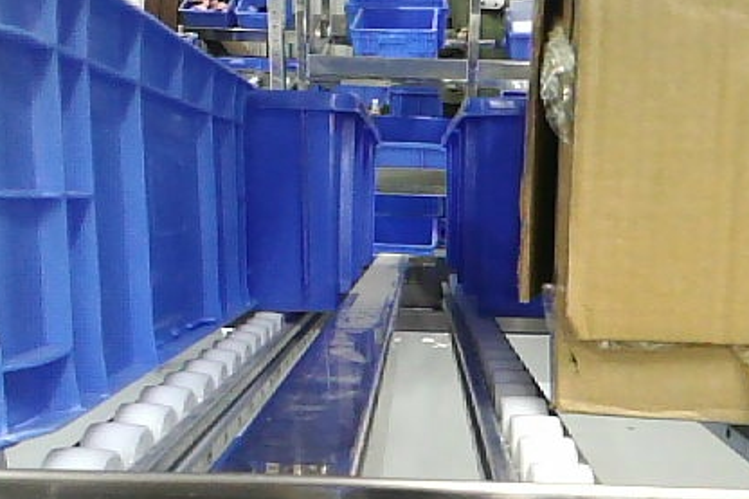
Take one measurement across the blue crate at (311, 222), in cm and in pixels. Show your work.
Actual size ≈ 17.1 cm
Endpoints: (311, 90), (311, 308)
Apparent size = 308 − 90 = 218 px
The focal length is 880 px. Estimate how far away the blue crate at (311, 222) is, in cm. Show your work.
Distance from the camera = focal length × actual size ÷ apparent size = 880 × 17.1 ÷ 218 = 69.0 cm
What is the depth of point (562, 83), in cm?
36.9
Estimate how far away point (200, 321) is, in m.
0.533
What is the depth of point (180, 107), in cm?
47.7
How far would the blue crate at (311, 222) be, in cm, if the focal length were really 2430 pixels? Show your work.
Distance from the camera = focal length × actual size ÷ apparent size = 2430 × 17.1 ÷ 218 = 190.6 cm
